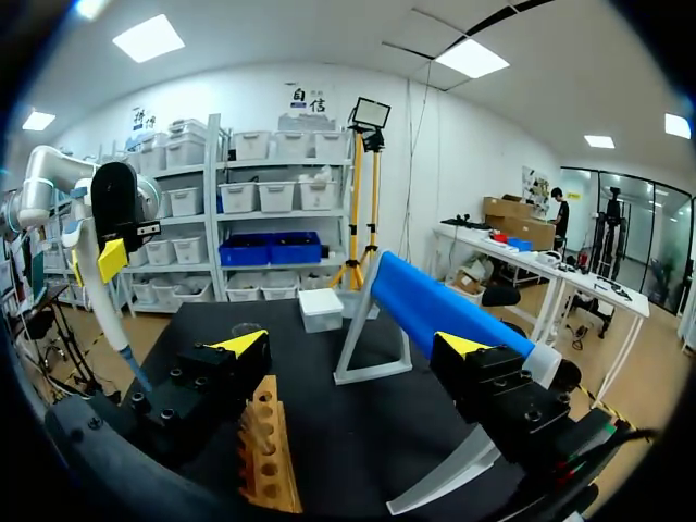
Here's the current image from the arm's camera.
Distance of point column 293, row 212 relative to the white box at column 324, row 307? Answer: 127.9 cm
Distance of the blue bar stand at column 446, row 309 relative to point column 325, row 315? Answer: 41.9 cm
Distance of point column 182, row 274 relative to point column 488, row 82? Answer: 404.6 cm
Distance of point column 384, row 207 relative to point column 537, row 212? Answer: 338.7 cm
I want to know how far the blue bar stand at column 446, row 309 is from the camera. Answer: 19.6 cm
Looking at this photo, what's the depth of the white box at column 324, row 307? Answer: 58.2 cm
